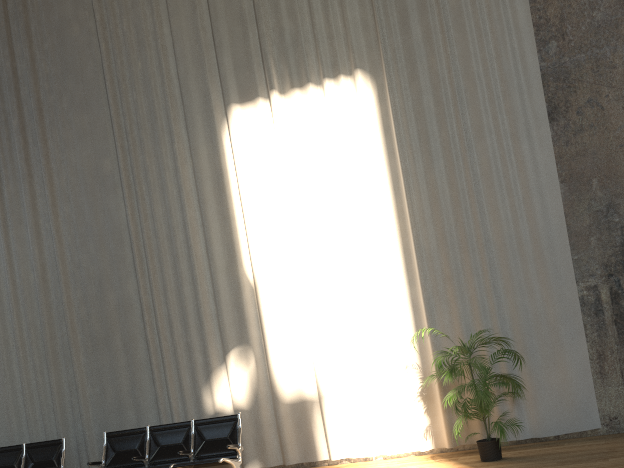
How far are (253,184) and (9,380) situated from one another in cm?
435

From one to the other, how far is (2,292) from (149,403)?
267cm

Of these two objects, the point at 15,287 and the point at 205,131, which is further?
the point at 15,287

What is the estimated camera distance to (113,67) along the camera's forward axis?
37.5ft

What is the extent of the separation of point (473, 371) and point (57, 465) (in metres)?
5.09

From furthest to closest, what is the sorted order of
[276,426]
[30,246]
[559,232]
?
[30,246] → [276,426] → [559,232]

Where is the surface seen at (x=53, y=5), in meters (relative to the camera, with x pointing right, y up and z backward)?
(-3.34, 2.91, -11.73)

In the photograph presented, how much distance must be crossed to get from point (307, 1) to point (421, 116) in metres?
1.96

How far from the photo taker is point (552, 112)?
9745 millimetres

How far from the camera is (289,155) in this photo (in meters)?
10.5

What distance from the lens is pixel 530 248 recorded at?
376 inches

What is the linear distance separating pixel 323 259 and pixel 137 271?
243 cm

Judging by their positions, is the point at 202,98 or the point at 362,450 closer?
the point at 362,450

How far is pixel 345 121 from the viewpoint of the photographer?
1031 centimetres

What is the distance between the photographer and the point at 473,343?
348 inches

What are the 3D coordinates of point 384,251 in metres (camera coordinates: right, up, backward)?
(0.82, -0.21, -10.04)

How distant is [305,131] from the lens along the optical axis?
10.5m

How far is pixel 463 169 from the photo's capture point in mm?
9831

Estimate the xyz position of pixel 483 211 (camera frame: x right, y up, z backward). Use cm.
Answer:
(186, 23, -974)

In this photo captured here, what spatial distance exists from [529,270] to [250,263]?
3.27 meters

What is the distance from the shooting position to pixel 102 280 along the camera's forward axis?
11.2m

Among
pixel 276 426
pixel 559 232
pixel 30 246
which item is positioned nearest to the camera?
pixel 559 232

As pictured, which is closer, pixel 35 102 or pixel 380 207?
pixel 380 207
